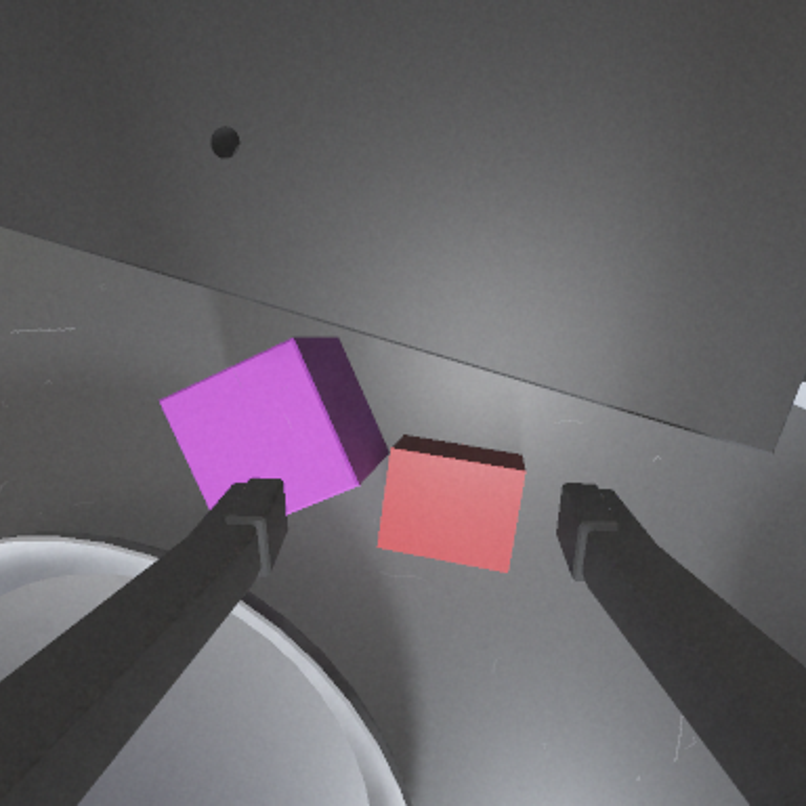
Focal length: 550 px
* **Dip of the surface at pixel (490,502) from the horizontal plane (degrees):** 0
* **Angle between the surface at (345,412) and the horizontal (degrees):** 90
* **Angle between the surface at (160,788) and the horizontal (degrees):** 0
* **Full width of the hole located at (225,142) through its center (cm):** 0.5
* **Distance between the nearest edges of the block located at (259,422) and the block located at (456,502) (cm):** 0.3
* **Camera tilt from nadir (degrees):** 12
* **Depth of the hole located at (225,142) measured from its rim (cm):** 0.8
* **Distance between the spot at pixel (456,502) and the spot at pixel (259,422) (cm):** 5.5
